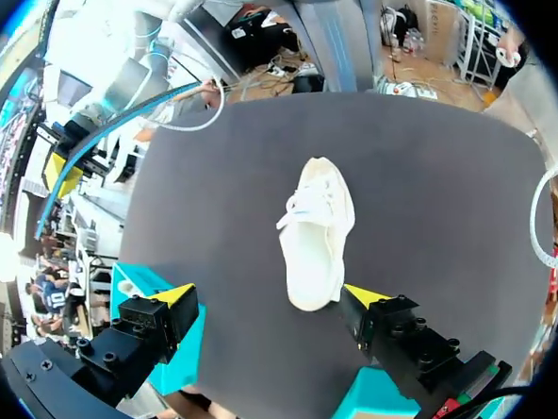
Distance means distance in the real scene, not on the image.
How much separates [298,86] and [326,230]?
47.42 inches

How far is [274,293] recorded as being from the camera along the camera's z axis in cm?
40.5

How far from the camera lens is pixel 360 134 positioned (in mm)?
415

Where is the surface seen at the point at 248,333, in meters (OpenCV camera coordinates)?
(-0.069, 0.293, 0.402)

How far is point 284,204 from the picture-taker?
0.451 m

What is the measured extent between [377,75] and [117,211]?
3.156 meters

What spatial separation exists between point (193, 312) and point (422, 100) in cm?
60.7

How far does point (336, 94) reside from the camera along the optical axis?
0.466m

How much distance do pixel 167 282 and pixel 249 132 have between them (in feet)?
1.762

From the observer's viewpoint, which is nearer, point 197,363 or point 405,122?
point 405,122

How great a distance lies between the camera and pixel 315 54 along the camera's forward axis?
2.154 feet

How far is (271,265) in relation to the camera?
1.395 ft

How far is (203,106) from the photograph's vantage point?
4.122ft

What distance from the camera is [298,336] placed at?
14.12 inches

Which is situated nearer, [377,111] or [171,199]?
[377,111]

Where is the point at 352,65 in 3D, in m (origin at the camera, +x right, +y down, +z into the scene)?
(0.294, -0.563, 0.596)

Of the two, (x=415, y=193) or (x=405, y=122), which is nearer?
(x=415, y=193)
